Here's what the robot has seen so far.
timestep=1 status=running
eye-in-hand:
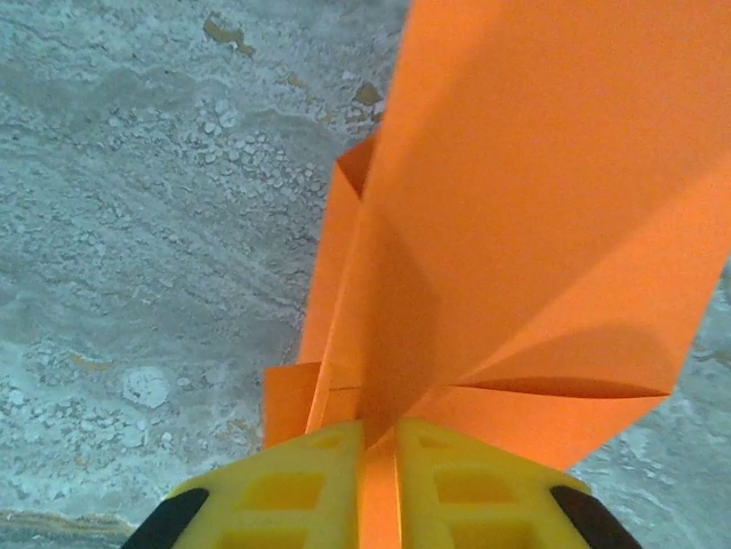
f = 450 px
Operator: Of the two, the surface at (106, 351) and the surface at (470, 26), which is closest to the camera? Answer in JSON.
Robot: {"answer": "surface at (470, 26)"}
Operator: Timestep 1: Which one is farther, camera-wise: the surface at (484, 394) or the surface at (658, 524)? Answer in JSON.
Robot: {"answer": "surface at (658, 524)"}
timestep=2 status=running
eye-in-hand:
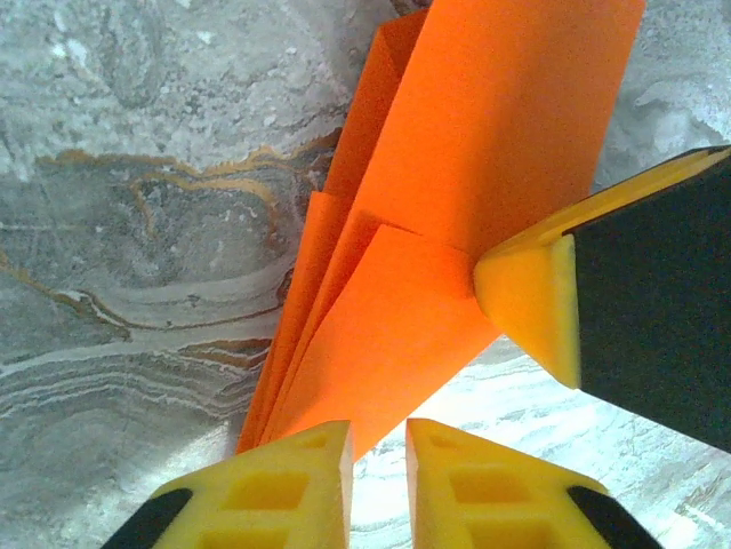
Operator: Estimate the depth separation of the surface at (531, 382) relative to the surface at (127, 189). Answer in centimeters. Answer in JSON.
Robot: {"answer_cm": 7.2}
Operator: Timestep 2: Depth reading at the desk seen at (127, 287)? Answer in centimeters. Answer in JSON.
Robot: {"answer_cm": 8.7}
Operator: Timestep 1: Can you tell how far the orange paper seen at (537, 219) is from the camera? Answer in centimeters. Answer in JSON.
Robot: {"answer_cm": 8.8}
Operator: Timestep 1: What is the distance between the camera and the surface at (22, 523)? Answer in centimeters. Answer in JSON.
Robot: {"answer_cm": 10.7}
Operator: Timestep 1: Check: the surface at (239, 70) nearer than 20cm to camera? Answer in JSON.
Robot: {"answer": true}
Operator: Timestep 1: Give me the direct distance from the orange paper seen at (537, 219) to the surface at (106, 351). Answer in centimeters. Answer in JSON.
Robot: {"answer_cm": 10.0}
